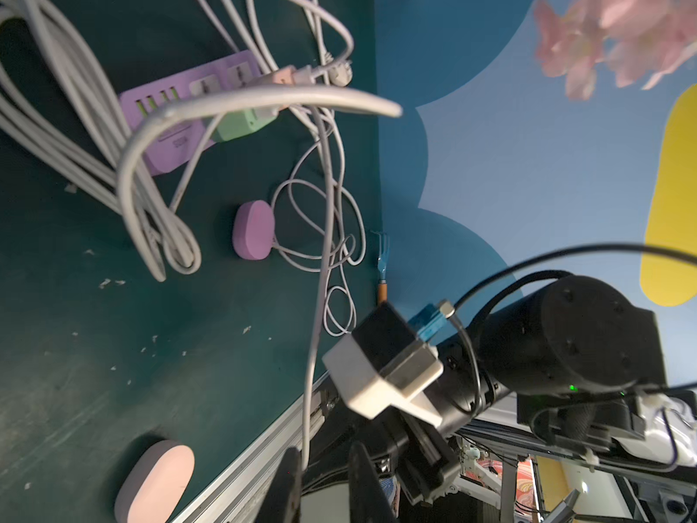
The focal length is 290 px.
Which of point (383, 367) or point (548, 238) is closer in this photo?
point (383, 367)

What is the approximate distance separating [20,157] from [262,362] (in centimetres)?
26.0

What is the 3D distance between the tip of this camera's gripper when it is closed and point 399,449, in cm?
12.6

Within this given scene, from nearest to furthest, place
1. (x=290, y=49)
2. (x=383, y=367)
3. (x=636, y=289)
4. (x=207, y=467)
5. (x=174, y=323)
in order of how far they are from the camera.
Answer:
1. (x=383, y=367)
2. (x=174, y=323)
3. (x=207, y=467)
4. (x=290, y=49)
5. (x=636, y=289)

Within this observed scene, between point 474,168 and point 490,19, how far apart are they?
259 millimetres

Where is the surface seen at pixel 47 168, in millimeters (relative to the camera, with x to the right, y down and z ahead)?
(-182, -52, 167)

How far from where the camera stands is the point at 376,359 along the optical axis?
14.5 cm

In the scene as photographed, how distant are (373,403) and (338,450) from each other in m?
0.08

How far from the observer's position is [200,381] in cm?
25.9

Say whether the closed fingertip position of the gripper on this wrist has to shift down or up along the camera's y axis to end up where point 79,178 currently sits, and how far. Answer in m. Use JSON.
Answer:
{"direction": "up", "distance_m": 0.106}

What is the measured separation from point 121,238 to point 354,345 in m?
0.18

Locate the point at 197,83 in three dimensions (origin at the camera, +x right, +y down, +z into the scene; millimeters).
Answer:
(-119, -130, 231)

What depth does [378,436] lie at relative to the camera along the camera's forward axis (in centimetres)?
19.0

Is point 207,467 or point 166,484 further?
point 207,467

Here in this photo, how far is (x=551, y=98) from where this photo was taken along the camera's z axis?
2.033 feet

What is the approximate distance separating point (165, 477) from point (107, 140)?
23.2 cm

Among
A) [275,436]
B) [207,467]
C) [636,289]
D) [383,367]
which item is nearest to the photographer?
[383,367]

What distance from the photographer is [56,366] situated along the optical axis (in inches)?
6.48

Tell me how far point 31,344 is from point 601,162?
2.712 ft

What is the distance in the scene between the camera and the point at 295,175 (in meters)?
0.40

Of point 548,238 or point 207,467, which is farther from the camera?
point 548,238

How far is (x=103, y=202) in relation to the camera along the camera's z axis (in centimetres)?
18.9

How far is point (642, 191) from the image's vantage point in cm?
58.9

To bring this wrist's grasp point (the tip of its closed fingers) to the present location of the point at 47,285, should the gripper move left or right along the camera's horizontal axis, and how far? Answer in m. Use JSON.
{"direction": "left", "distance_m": 0.176}

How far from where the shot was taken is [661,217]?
58.4 cm

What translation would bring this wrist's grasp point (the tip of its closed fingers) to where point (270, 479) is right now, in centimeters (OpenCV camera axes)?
(-9.1, 20.0, 25.4)

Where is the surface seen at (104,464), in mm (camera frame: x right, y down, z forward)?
(-174, 135, 185)
